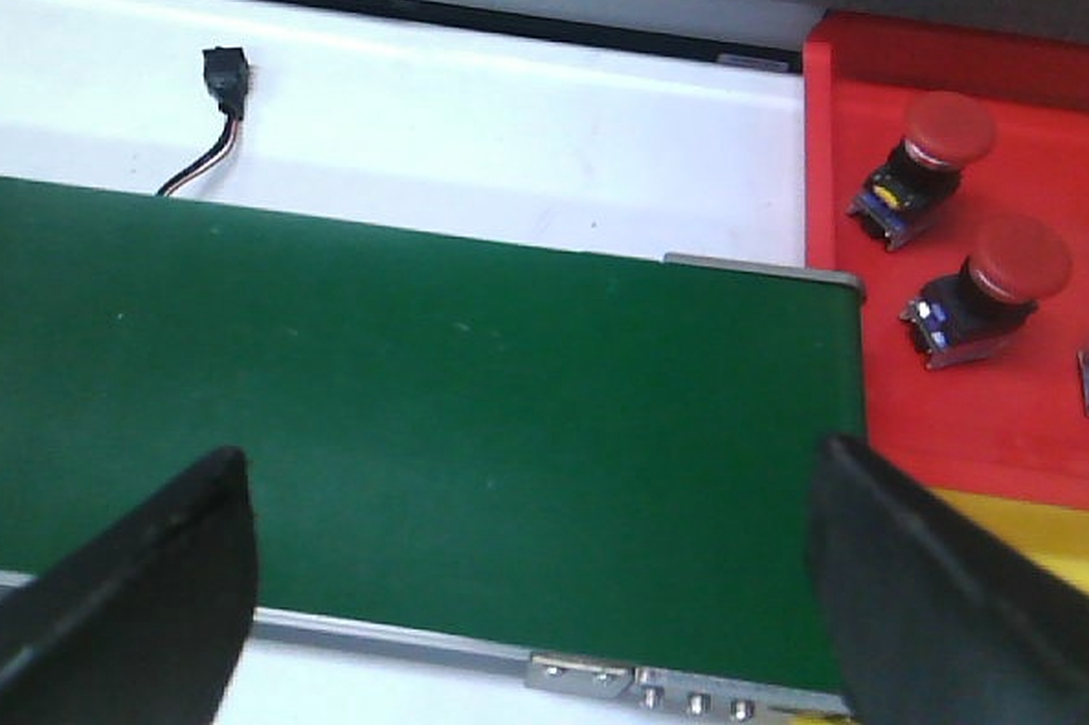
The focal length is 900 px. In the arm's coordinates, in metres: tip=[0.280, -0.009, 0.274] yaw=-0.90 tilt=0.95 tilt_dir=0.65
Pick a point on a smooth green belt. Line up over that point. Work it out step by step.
Smooth green belt: pixel (406, 415)
Where the gripper would land: (538, 718)
Error right in the picture ~ -0.046 m
Error up in the picture ~ 0.095 m
Picture right, in the arm's axes = (cos(yaw), sin(yaw)) = (cos(-0.90), sin(-0.90)) = (0.622, -0.783)
Picture up, in the arm's axes = (-sin(yaw), cos(yaw)) = (0.783, 0.622)
Move = error right * picture right + error up * picture up = -0.046 * (0.622, -0.783) + 0.095 * (0.783, 0.622) = (0.046, 0.095) m
Target = tip + move = (0.280, -0.009) + (0.046, 0.095) = (0.326, 0.086) m
Length of the move = sqrt(0.046**2 + 0.095**2) = 0.106 m
Already lined up (within 0.02 m)? 0.106 >= 0.02, so no
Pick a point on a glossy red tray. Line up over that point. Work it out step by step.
Glossy red tray: pixel (937, 428)
Where the gripper would land: (538, 718)
Error right in the picture ~ 0.174 m
Error up in the picture ~ 0.119 m
Picture right, in the arm's axes = (cos(yaw), sin(yaw)) = (cos(-0.90), sin(-0.90)) = (0.622, -0.783)
Picture up, in the arm's axes = (-sin(yaw), cos(yaw)) = (0.783, 0.622)
Move = error right * picture right + error up * picture up = 0.174 * (0.622, -0.783) + 0.119 * (0.783, 0.622) = (0.201, -0.062) m
Target = tip + move = (0.280, -0.009) + (0.201, -0.062) = (0.481, -0.071) m
Length of the move = sqrt(0.201**2 + (-0.062)**2) = 0.210 m
Already lined up (within 0.02 m)? 0.210 >= 0.02, so no
